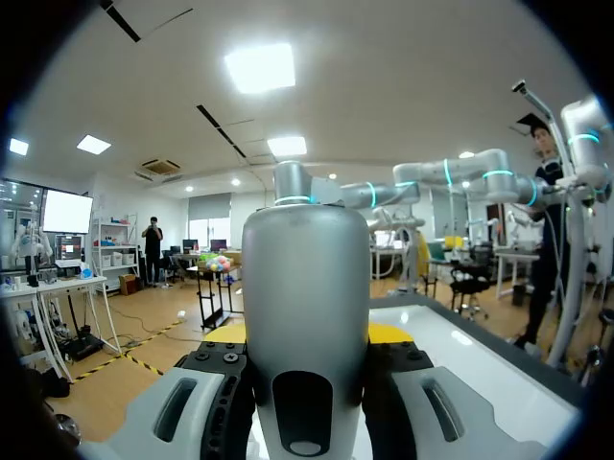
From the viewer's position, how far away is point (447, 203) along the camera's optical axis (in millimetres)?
4303

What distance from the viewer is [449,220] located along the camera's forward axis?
14.072 ft

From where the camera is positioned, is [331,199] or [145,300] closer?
[331,199]

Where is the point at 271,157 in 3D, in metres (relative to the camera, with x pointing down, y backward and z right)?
(-1.542, -3.670, -0.785)

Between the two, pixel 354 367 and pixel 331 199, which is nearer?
pixel 354 367

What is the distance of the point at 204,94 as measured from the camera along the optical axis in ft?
5.149

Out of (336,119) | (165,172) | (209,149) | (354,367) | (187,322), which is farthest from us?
(165,172)

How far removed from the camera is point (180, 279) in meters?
4.490

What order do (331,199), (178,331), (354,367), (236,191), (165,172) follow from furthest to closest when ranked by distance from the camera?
(236,191) > (165,172) > (178,331) > (331,199) > (354,367)

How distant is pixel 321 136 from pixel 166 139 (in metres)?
2.463

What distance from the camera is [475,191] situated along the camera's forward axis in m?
3.864

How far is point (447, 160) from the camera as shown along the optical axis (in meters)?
0.587

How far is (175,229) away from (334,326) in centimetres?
608.5

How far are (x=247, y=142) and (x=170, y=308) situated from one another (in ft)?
9.712

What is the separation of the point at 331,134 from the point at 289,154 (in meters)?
0.972

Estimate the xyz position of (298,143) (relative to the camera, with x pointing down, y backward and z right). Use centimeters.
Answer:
(-154.9, -309.3, -21.0)

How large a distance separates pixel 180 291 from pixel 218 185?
2707 millimetres

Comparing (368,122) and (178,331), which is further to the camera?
(368,122)

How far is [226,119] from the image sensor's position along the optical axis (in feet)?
7.142

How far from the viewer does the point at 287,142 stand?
3028 millimetres

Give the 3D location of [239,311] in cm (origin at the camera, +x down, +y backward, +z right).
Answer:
(106.6, -263.0, -102.8)

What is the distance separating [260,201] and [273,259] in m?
5.370

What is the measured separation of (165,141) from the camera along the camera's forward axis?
7.425 feet
